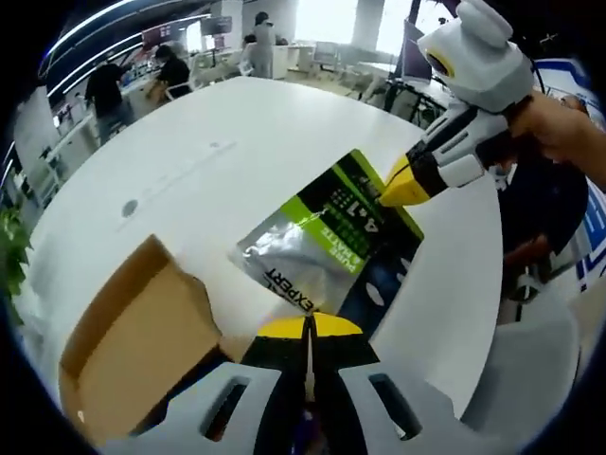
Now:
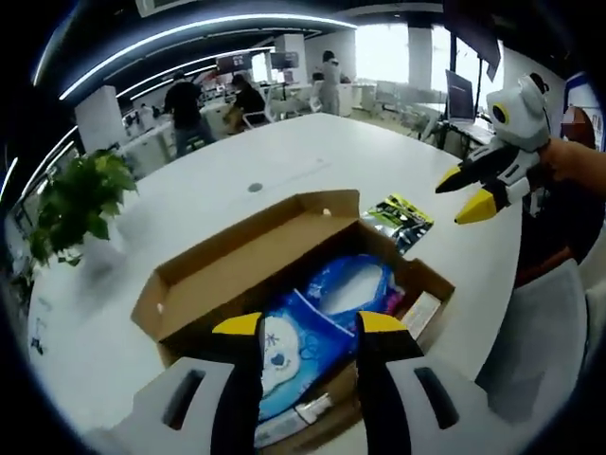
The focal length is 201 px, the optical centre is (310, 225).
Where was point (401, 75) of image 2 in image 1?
[344, 34]
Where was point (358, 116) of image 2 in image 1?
[292, 77]
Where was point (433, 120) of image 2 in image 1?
[377, 80]
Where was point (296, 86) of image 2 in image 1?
[227, 51]
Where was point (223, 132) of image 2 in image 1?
[148, 111]
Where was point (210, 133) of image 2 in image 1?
[132, 115]
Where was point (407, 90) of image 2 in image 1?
[349, 50]
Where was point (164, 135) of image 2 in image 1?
[90, 126]
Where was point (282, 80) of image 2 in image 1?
[212, 46]
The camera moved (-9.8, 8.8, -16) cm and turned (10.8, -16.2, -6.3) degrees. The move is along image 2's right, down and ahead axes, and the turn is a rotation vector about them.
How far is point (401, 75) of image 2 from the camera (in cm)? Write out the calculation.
In image 1: (344, 34)
Lens distortion: too large to triangulate
Estimated depth: about 330.8 cm
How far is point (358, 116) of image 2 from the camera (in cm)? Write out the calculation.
In image 1: (292, 77)
Lens distortion: too large to triangulate
Estimated depth: about 386.7 cm
